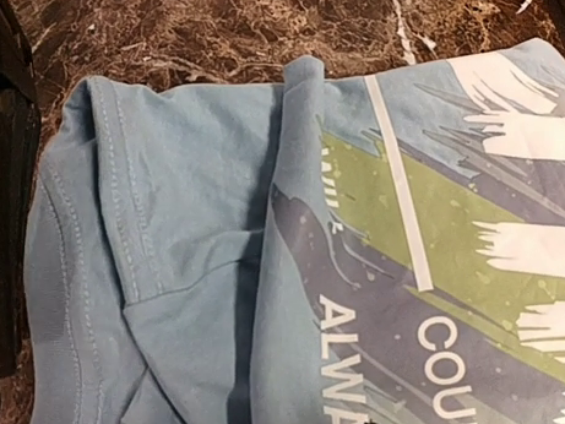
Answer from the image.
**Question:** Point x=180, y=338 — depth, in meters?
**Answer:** ~0.131 m

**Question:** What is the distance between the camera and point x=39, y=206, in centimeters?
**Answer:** ~13.9 cm

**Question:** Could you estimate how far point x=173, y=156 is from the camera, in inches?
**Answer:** ~6.1 in

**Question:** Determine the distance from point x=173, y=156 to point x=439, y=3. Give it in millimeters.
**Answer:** ~179 mm

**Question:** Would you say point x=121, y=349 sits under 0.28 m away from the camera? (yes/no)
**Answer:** yes

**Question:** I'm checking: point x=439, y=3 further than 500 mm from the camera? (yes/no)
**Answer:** no

